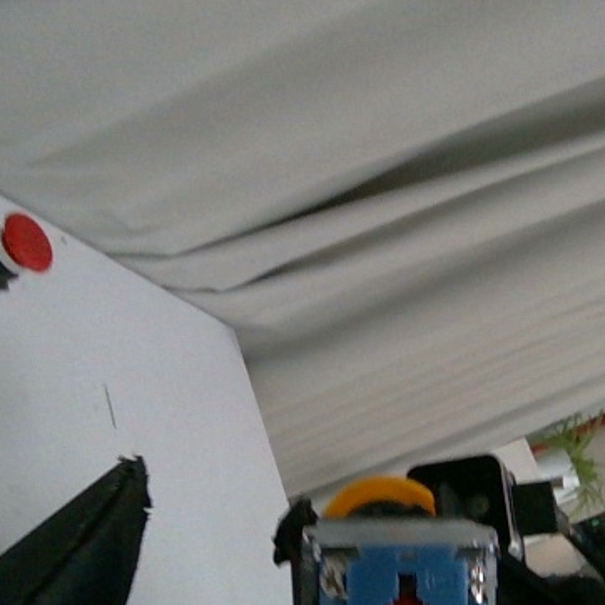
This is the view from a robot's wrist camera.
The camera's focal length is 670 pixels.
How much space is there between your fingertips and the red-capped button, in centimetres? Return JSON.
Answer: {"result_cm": 35.4}
